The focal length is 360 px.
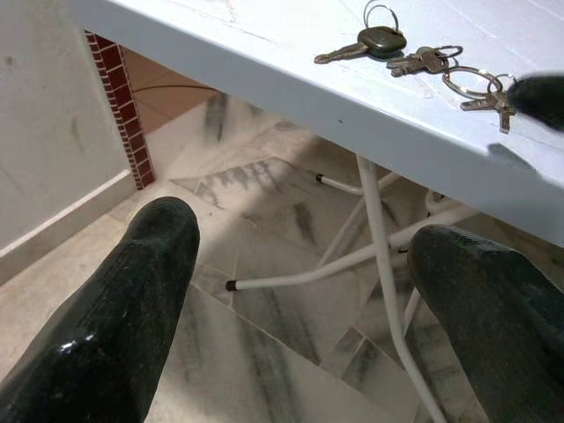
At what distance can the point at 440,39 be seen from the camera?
0.297m

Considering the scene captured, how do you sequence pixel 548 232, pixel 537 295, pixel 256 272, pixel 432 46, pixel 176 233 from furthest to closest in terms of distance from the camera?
1. pixel 256 272
2. pixel 432 46
3. pixel 548 232
4. pixel 176 233
5. pixel 537 295

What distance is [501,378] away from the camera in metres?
0.069

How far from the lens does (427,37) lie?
0.298 metres

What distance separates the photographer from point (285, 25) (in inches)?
11.51

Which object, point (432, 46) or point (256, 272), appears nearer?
point (432, 46)

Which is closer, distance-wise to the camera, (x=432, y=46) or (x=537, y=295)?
(x=537, y=295)

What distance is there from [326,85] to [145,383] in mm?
212

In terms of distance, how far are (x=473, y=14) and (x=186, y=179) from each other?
0.923 metres

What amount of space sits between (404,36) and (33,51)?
743 millimetres

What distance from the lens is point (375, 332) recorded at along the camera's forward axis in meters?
0.880

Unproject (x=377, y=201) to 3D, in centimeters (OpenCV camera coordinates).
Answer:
(14.1, -1.7, 54.3)

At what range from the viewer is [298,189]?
113.1 centimetres

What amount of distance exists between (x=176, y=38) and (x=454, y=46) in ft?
0.732

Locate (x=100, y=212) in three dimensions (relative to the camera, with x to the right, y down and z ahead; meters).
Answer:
(-0.516, 0.000, 1.010)

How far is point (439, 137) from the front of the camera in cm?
21.0

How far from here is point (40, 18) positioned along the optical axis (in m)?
0.689

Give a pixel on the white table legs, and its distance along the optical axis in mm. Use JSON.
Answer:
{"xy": [380, 229], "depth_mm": 576}
